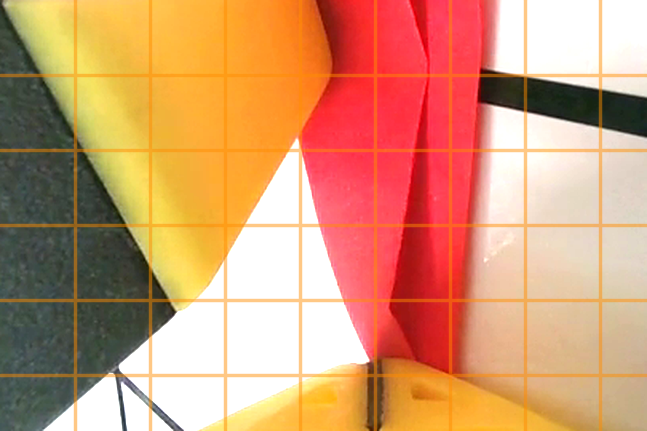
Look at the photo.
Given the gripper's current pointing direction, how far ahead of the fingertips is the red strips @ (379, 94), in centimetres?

1.0 centimeters

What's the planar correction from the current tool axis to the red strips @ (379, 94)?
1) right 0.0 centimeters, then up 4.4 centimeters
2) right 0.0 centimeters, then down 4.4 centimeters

1)

